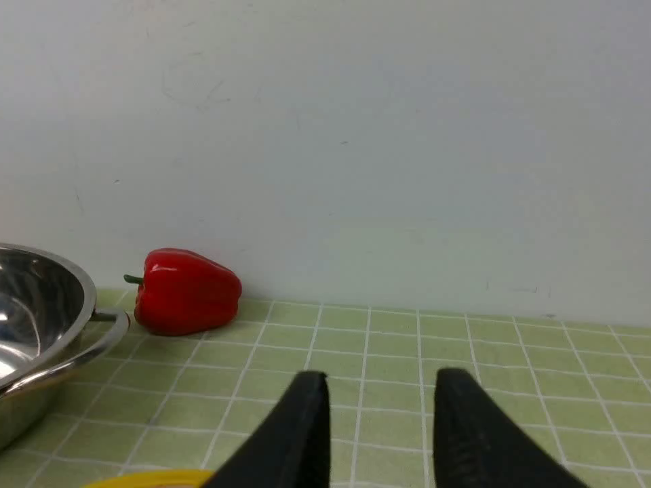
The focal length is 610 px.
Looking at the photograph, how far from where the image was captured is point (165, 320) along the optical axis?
53.9cm

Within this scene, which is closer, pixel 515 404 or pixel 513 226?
pixel 515 404

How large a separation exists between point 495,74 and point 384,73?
0.299 ft

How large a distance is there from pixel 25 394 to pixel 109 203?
0.241 metres

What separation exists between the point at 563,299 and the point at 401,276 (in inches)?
6.25

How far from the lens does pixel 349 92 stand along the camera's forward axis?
525 millimetres

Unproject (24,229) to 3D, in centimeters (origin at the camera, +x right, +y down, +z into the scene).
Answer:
(-28.5, -1.4, 60.5)

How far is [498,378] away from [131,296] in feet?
1.172

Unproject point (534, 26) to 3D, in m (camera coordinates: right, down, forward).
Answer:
(0.165, -0.172, 0.481)

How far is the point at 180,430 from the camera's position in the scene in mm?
429

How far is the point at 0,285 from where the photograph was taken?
512mm

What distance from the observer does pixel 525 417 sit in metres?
0.438

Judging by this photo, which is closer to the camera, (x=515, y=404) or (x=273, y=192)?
(x=515, y=404)

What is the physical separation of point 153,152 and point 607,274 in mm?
436

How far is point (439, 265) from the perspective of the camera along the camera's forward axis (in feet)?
1.922

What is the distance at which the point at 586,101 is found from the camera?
19.83 inches

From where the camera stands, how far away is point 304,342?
0.541 meters

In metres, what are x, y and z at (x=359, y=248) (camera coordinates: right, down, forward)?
(0.033, 0.004, 0.586)

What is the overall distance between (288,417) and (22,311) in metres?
0.479

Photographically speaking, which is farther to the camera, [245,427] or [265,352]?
[265,352]

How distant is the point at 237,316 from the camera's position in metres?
0.586
